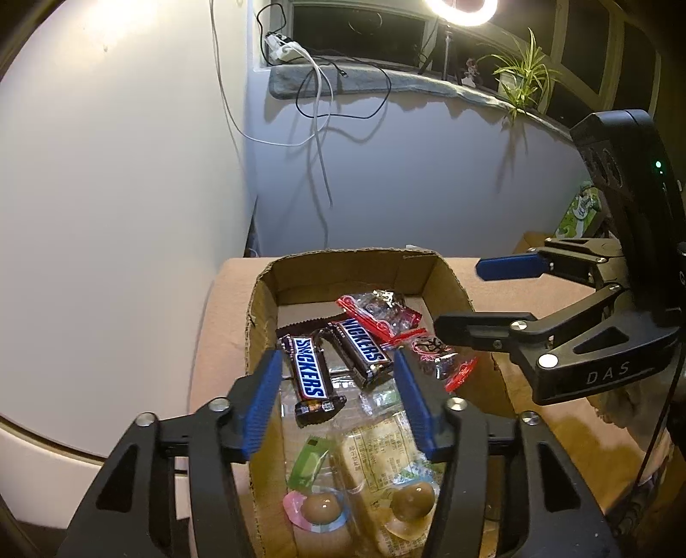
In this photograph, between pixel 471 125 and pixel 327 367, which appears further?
pixel 471 125

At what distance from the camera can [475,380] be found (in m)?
0.180

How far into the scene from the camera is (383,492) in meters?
0.121

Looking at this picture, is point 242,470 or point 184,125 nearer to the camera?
point 242,470

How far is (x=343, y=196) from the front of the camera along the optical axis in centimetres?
66.1

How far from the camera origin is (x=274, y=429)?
164 millimetres

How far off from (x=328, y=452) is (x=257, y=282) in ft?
0.449

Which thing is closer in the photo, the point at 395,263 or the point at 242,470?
the point at 242,470

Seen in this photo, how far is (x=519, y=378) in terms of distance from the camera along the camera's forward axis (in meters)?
0.214

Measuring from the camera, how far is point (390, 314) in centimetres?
21.0

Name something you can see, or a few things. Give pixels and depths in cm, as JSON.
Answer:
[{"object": "open cardboard box", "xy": [262, 309], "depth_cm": 20.3}]

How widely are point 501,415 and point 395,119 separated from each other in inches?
23.53

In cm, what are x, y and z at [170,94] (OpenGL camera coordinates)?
(-14.8, 16.8, -15.1)

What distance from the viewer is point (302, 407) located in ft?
0.592

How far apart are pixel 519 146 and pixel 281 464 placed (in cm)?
86.6

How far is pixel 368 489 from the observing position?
124 mm

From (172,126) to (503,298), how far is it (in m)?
0.403

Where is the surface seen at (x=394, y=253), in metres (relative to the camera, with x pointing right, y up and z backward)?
(0.049, 0.028, -0.228)
